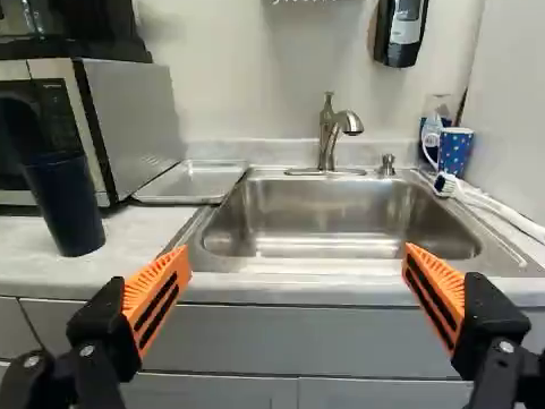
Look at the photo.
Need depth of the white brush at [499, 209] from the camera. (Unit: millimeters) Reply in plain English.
The white brush at [499, 209] sits about 547 mm away.
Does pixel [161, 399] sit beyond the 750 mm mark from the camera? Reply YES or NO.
NO
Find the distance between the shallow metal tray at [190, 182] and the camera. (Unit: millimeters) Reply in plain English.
I'd say 810 mm.
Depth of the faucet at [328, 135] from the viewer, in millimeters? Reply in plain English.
The depth is 766 mm.
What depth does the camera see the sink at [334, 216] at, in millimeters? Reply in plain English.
The camera is 839 mm from the sink at [334, 216].
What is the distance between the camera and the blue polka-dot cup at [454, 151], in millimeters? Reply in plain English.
It's roughly 711 mm from the lens.
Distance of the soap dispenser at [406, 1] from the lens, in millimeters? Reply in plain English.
The camera is 648 mm from the soap dispenser at [406, 1].
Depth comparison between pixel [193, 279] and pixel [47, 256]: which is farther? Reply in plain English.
Pixel [47, 256], by depth.
